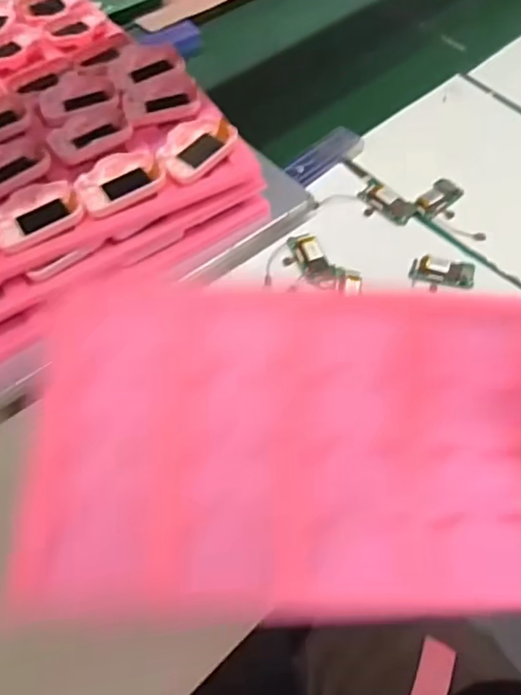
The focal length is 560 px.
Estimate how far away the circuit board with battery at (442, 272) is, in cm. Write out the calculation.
Edge pixels: (409, 269), (474, 281)
Physical span ~ 7.7 cm
Span in pixels = sqrt((474 - 409)**2 + (281 - 269)**2) = 66 px
Depth = focal length * physical span / span in pixels = 560 * 7.7 / 66 = 65.3 cm
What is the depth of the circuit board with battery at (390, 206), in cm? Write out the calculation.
Edge pixels: (360, 191), (408, 222)
Physical span ~ 7.2 cm
Span in pixels = sqrt((408 - 360)**2 + (222 - 191)**2) = 57 px
Depth = focal length * physical span / span in pixels = 560 * 7.2 / 57 = 70.7 cm
